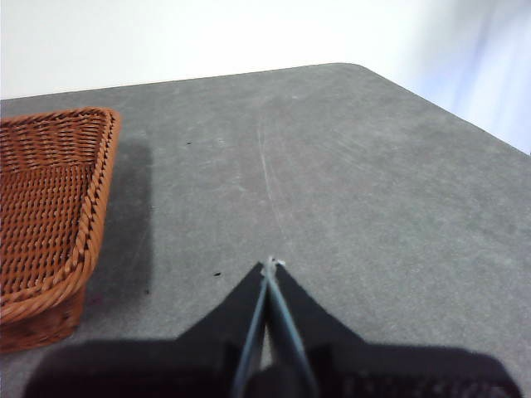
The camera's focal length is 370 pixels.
1. Along the direction of approach, how far does the basket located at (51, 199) lie ahead of the tips?
Options: 31 centimeters | 22 centimeters | 11 centimeters | 16 centimeters
22 centimeters
2. Looking down from my wrist, is the basket off to my left?
Options: Yes | No
Yes
